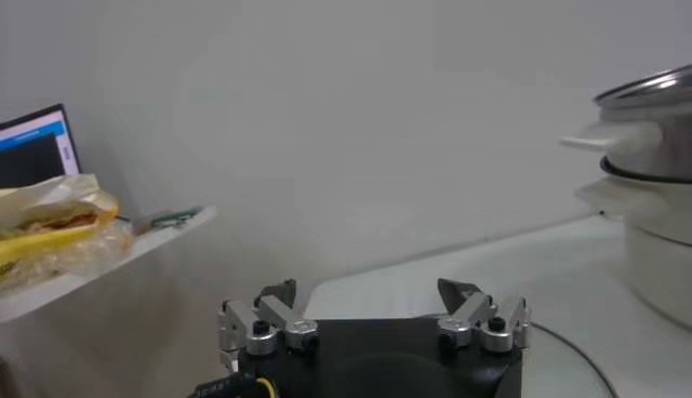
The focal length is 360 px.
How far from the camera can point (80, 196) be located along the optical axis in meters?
0.369

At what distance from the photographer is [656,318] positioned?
346 millimetres

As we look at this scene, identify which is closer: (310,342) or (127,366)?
(310,342)

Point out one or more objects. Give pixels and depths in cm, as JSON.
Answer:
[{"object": "yellow bag", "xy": [43, 234], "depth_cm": 33.1}]

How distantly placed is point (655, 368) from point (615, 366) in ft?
0.089

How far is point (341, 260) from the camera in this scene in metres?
0.704

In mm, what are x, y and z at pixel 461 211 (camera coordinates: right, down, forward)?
(207, 17, 656)

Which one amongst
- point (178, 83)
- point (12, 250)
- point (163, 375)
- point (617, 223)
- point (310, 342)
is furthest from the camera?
point (163, 375)

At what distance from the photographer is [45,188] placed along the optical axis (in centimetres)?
34.3

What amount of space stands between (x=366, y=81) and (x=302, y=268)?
1.247ft

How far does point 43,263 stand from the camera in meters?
0.321

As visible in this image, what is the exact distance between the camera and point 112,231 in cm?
37.0

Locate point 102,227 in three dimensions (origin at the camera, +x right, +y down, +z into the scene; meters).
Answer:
(-0.261, 0.027, 0.372)

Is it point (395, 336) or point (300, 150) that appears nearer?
point (395, 336)

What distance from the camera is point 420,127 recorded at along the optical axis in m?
0.634

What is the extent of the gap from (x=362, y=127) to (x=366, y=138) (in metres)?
0.022

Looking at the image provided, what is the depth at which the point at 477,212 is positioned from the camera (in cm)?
65.3

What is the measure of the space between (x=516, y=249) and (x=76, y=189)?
0.605m
